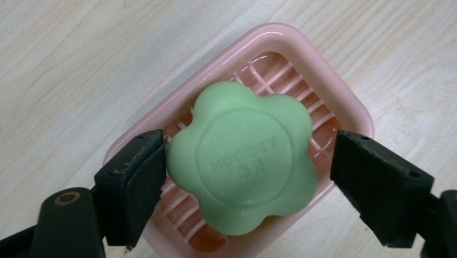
For a two-finger grasp, how wide is the green flower-shaped soap? Answer in millimetres. 55
Distance of the pink soap dish @ (272, 61) relative to the green flower-shaped soap @ (238, 162)? Answer in millimetres. 70
the depth at the green flower-shaped soap? Answer in millimetres. 91
